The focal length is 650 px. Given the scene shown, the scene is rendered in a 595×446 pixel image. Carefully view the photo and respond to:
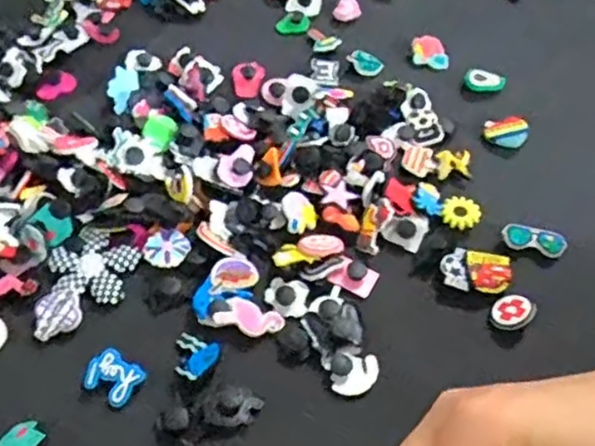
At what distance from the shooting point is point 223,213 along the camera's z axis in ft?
1.273

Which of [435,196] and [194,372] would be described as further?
[435,196]

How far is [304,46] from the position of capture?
509mm

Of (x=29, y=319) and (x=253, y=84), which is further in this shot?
(x=253, y=84)

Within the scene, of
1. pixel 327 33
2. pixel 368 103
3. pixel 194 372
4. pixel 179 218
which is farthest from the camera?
pixel 327 33

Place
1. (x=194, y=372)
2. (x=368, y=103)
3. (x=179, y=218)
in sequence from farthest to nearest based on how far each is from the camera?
(x=368, y=103) → (x=179, y=218) → (x=194, y=372)

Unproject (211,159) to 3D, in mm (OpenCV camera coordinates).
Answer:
(-54, -40, 405)

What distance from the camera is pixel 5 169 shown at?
0.395 m

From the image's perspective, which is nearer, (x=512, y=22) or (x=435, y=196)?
(x=435, y=196)

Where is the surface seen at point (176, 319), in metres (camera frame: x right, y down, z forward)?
(-0.066, 0.053, 0.355)

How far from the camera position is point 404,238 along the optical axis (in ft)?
1.271

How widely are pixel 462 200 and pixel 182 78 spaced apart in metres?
0.211

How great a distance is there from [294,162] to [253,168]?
26 millimetres

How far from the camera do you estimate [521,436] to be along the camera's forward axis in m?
0.198

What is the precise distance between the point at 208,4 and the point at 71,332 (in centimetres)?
30.2

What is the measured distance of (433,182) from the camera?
411 millimetres

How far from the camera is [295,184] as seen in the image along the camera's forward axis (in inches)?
15.94

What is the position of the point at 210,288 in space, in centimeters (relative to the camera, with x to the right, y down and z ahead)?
(-4.8, 3.6, 35.9)

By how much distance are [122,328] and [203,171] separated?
0.108 meters

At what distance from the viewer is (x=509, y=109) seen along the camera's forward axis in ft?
1.997

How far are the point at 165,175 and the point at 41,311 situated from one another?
0.115 metres

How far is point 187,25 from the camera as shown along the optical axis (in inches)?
20.32

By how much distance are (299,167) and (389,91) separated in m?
0.099
